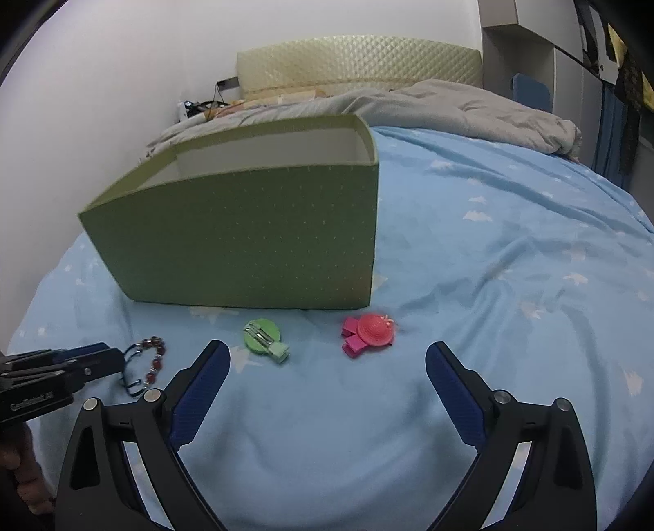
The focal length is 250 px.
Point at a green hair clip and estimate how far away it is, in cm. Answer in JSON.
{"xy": [264, 336], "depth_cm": 15.9}
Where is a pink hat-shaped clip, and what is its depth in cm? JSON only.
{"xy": [370, 330], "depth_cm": 15.8}
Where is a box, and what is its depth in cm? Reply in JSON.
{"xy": [254, 233], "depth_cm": 14.4}
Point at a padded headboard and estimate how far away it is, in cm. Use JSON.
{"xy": [356, 61], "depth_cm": 122.5}
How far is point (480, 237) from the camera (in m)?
0.224
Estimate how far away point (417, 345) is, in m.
0.151
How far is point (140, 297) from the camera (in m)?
0.198
